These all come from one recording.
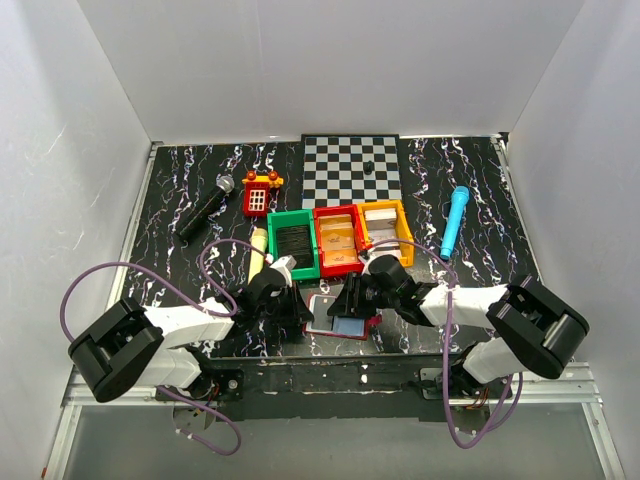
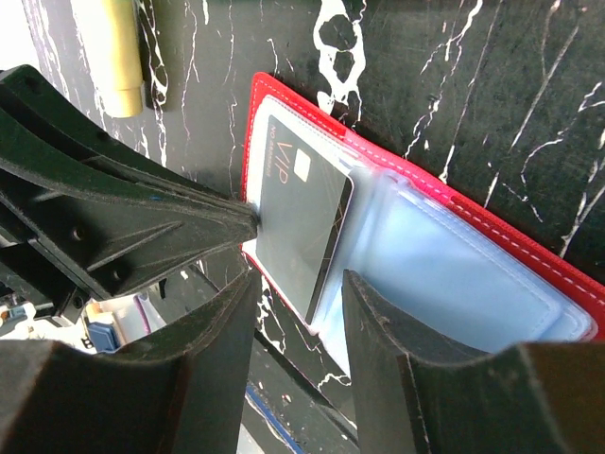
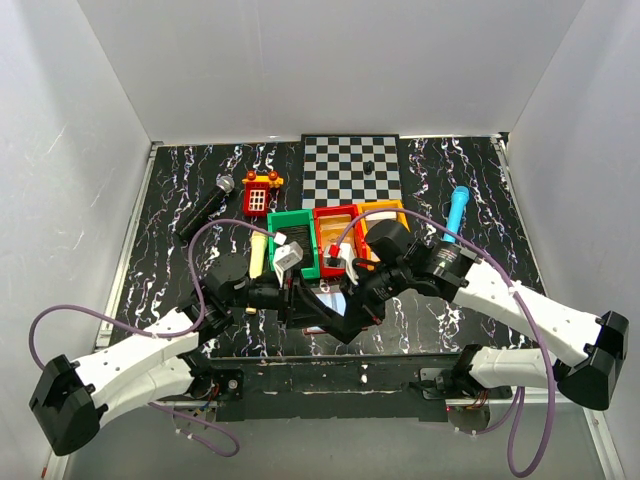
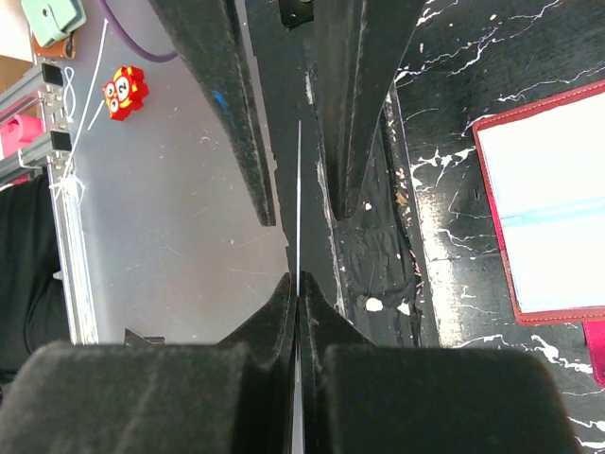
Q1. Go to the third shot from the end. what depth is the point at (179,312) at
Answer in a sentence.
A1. It's about 37.2 cm away.

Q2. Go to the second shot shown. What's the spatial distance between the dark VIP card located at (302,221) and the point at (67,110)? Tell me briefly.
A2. Around 11.6 cm, point to point.

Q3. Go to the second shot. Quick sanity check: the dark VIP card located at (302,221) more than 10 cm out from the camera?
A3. Yes

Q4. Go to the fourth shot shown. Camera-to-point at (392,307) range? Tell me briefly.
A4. Around 33.5 cm.

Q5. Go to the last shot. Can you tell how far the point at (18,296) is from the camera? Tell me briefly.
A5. Around 74.4 cm.

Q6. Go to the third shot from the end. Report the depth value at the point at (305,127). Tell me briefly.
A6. Maybe 14.2 cm.

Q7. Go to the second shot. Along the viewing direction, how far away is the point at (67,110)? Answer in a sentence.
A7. The depth is 16.3 cm.

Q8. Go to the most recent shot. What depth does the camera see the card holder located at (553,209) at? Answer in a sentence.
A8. Its depth is about 25.9 cm.

